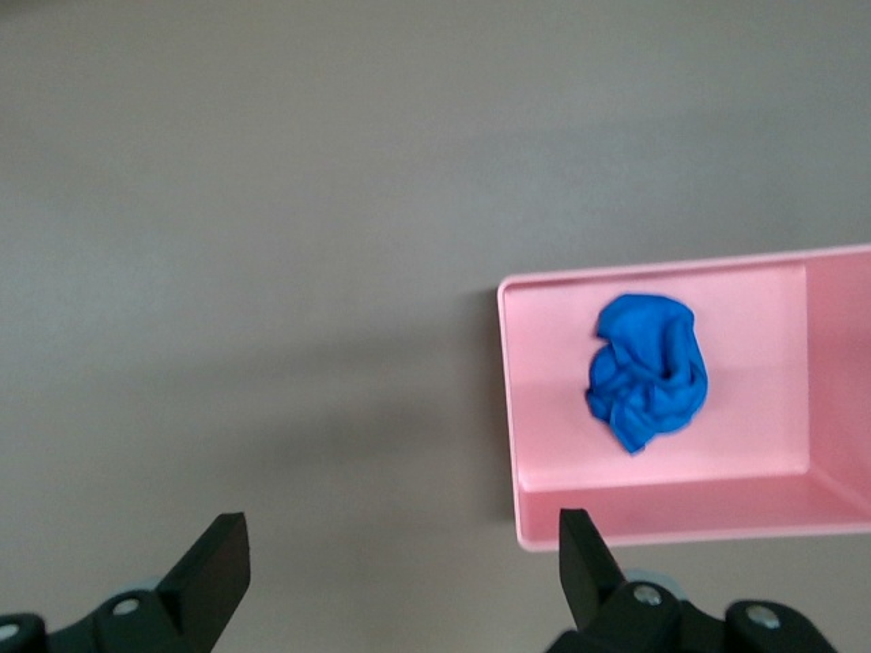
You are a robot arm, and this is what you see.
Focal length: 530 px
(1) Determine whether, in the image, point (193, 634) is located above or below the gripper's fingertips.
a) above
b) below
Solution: b
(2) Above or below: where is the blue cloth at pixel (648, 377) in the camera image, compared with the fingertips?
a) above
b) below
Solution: a
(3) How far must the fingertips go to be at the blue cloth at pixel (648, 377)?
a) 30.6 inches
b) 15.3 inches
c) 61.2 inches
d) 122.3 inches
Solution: b
